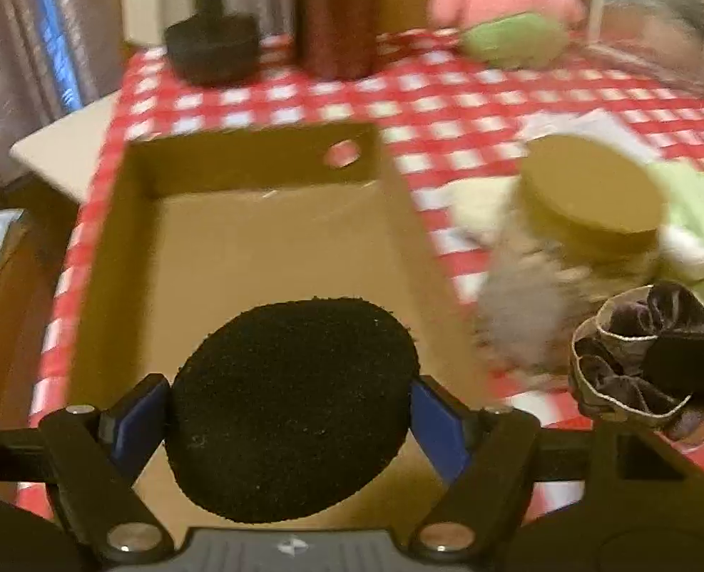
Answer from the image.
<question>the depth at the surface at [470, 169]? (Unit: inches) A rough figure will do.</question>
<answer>Approximately 19 in.</answer>
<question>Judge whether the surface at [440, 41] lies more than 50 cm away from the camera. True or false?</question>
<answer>true</answer>
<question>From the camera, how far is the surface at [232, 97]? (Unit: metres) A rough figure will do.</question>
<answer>Depth: 0.56 m.</answer>
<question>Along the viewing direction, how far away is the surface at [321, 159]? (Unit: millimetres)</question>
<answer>That's 435 mm.</answer>
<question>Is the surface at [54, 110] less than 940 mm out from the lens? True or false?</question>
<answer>false</answer>
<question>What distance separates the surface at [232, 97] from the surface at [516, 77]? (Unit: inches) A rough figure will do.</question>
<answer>~14 in</answer>
